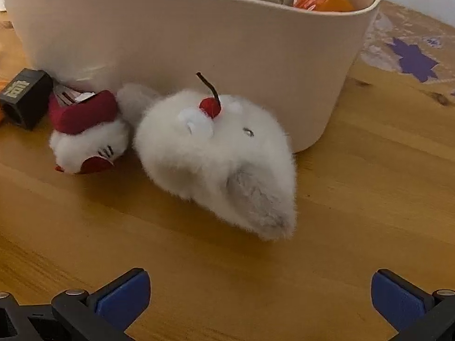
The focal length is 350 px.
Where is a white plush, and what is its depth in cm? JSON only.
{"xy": [222, 154], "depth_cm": 15.1}
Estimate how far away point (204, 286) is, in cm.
18.1
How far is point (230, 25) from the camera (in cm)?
14.5
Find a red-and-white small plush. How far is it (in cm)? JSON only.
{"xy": [89, 135], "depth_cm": 17.7}
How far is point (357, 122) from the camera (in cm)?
26.4
